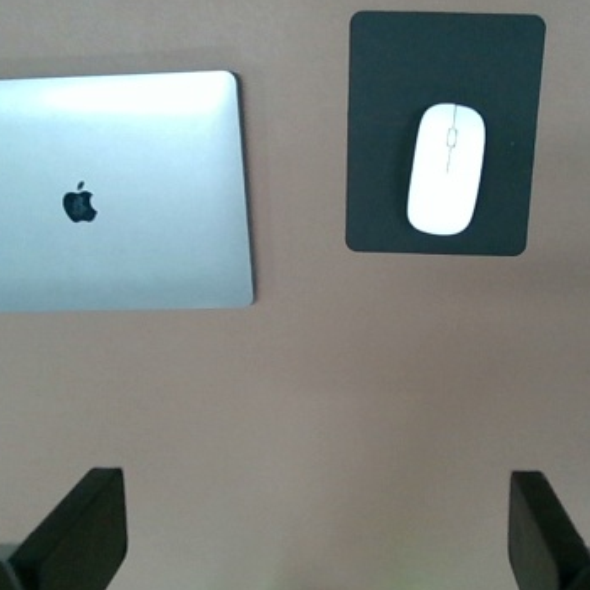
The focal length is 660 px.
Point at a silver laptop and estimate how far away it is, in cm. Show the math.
Location: (73, 194)
Endpoints: (68, 78), (77, 309)
Span in the image = sqrt((77 - 68)^2 + (309 - 78)^2) = 231 px
Physical span ≈ 21.1 cm
Depth = focal length * physical span / span in the image = 660 * 21.1 / 231 = 60.3 cm
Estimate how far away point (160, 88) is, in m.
0.558
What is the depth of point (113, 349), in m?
0.634
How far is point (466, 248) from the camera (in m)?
0.600
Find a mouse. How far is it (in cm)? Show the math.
Location: (450, 139)
Endpoints: (437, 235), (456, 103)
Span in the image = sqrt((456 - 437)^2 + (235 - 103)^2) = 133 px
Physical span ≈ 11.4 cm
Depth = focal length * physical span / span in the image = 660 * 11.4 / 133 = 56.6 cm
